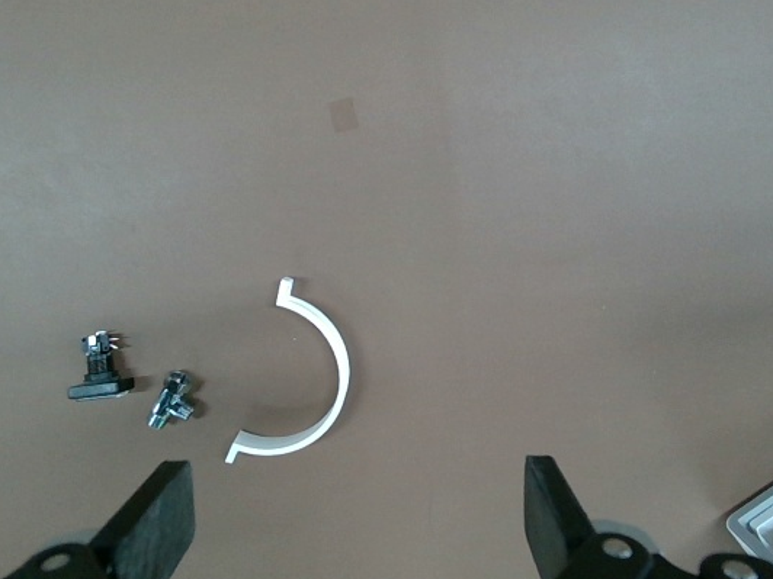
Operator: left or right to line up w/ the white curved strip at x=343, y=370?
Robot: left
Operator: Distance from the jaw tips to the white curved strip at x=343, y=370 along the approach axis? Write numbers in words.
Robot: fifteen inches
